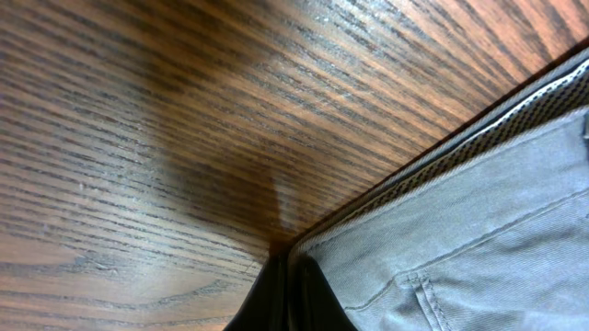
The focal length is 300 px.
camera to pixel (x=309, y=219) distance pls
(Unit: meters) 0.090
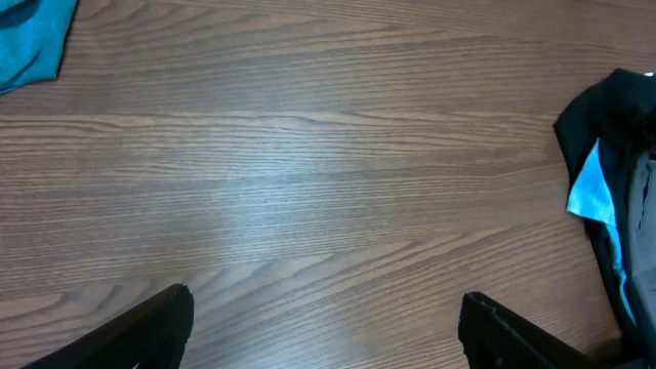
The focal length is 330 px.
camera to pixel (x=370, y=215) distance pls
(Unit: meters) 0.393
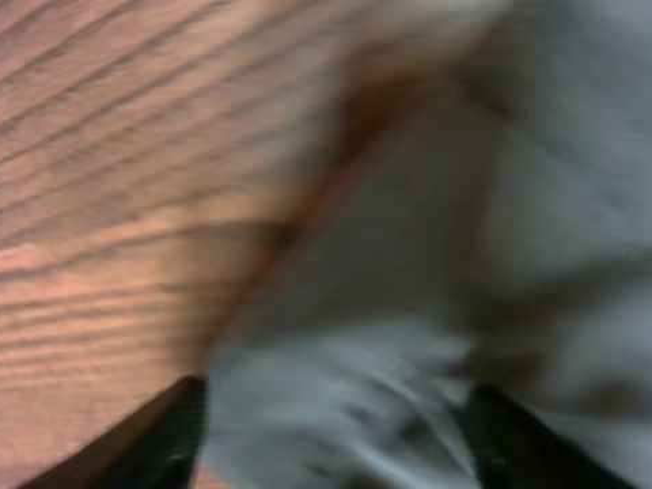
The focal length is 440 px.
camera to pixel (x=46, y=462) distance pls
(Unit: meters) 0.153
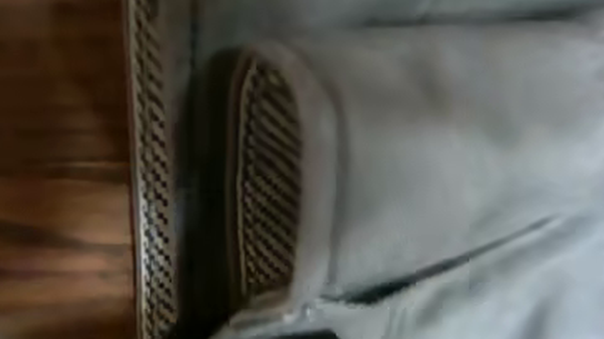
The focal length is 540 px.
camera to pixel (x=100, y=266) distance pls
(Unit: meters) 0.095
